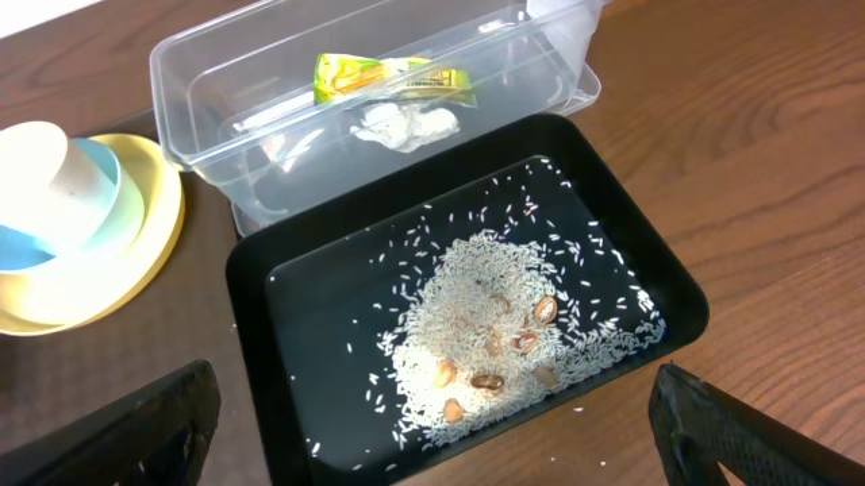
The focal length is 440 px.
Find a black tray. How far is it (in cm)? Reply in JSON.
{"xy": [314, 250], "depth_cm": 33.7}
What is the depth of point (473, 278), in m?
0.31
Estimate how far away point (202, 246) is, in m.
0.35
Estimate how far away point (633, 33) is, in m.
0.39
